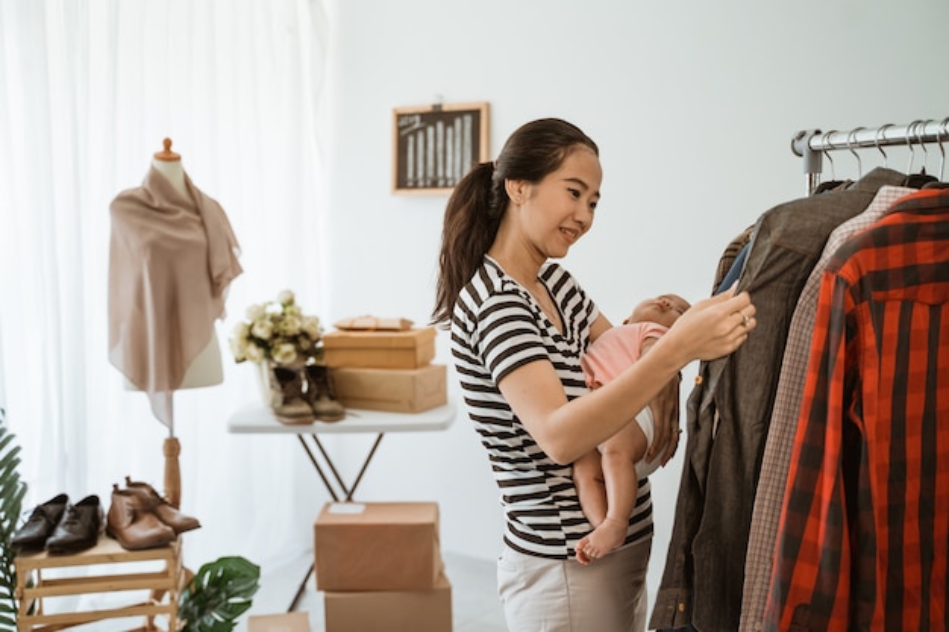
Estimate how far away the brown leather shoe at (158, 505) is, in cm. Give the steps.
Opposite edges: (126, 477), (198, 529)
Physical size across the view ~ 24.9 cm
Size in the image = sqrt((198 - 126)**2 + (529 - 477)**2) = 89 px
Focal length ~ 930 px
Distance = focal length * physical size / size in the image = 930 * 24.9 / 89 = 260.2 cm
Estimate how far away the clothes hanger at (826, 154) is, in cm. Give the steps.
Opposite edges: (819, 130), (817, 193)
Physical size across the view ~ 11.2 cm
Size in the image = sqrt((819 - 817)**2 + (193 - 130)**2) = 63 px
Distance = focal length * physical size / size in the image = 930 * 11.2 / 63 = 165.3 cm
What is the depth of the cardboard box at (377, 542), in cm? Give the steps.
Opposite edges: (314, 548), (440, 548)
Physical size across the view ~ 38.5 cm
Size in the image = 440 - 314 = 126 px
Distance = focal length * physical size / size in the image = 930 * 38.5 / 126 = 284.2 cm
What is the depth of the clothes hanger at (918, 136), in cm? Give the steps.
Opposite edges: (919, 120), (921, 187)
Physical size across the view ~ 10.5 cm
Size in the image = sqrt((921 - 919)**2 + (187 - 120)**2) = 67 px
Distance = focal length * physical size / size in the image = 930 * 10.5 / 67 = 145.7 cm
